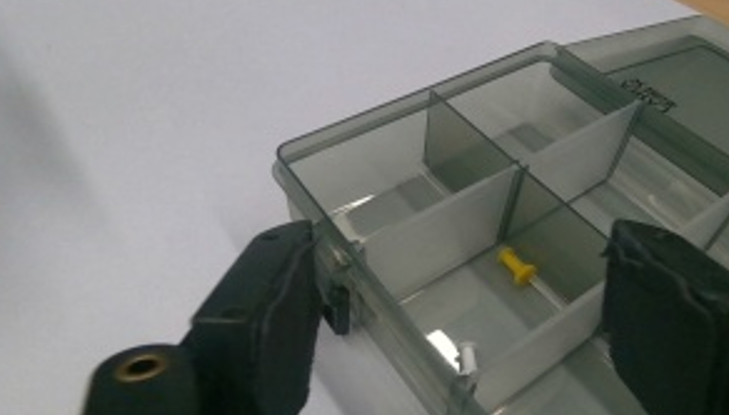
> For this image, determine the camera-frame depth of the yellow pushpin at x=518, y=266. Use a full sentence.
The scene depth at the yellow pushpin at x=518, y=266 is 19.0cm.
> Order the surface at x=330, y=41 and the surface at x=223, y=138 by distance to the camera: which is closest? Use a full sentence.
Looking at the surface at x=330, y=41 and the surface at x=223, y=138, what sits nearer the lens is the surface at x=223, y=138.
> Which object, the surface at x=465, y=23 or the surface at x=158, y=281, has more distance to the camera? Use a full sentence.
Of the pair the surface at x=465, y=23 and the surface at x=158, y=281, the one farther out is the surface at x=465, y=23.
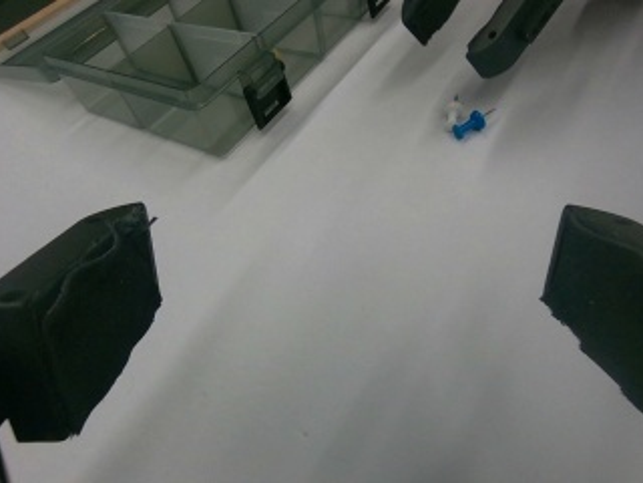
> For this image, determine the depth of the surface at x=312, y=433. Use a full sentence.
The scene depth at the surface at x=312, y=433 is 13.6cm.
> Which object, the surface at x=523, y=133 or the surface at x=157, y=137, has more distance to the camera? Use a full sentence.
Of the pair the surface at x=523, y=133 and the surface at x=157, y=137, the one farther out is the surface at x=157, y=137.
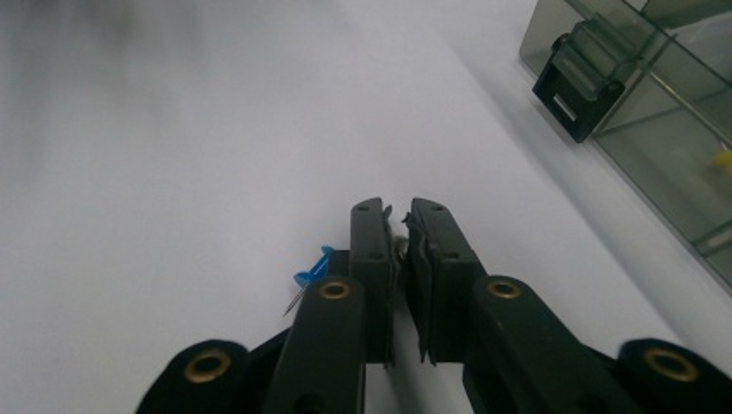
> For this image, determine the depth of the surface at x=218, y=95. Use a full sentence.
The scene depth at the surface at x=218, y=95 is 14.8cm.
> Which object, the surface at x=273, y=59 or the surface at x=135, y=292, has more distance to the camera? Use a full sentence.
Of the pair the surface at x=273, y=59 and the surface at x=135, y=292, the one farther out is the surface at x=273, y=59.
